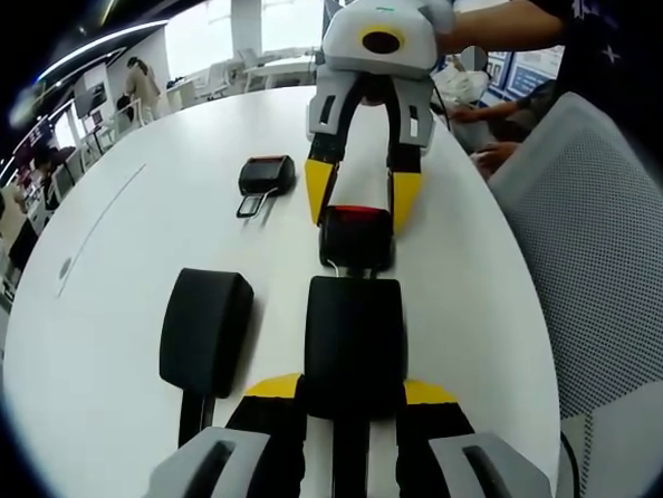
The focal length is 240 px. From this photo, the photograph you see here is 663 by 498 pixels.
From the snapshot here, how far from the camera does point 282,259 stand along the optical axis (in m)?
0.178

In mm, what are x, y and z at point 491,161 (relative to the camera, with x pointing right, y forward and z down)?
(494, 583, -287)

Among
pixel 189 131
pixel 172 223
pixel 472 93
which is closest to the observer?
pixel 172 223

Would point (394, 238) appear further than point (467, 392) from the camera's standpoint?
Yes

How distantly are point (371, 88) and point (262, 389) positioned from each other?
0.226 m

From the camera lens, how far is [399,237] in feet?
0.624

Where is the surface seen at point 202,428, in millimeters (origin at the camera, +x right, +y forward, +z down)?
(-79, 94, 103)

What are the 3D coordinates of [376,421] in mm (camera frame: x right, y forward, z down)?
(24, 105, 96)

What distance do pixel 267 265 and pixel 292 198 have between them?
0.079 m

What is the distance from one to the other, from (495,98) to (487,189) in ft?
5.471

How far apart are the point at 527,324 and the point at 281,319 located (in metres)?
0.190

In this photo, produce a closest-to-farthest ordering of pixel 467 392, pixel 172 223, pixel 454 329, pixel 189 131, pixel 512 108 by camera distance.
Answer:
1. pixel 467 392
2. pixel 454 329
3. pixel 172 223
4. pixel 189 131
5. pixel 512 108

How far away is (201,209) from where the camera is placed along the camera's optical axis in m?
0.222

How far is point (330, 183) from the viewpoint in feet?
0.584

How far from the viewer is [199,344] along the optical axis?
0.109 m

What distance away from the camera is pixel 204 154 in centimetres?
30.7

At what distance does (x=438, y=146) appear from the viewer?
0.997 ft

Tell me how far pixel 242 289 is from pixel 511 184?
0.295 m

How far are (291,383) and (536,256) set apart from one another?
0.252 meters

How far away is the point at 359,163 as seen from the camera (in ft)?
0.864

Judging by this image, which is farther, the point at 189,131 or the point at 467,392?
the point at 189,131

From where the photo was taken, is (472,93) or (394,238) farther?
(472,93)

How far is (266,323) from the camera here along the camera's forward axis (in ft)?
0.480
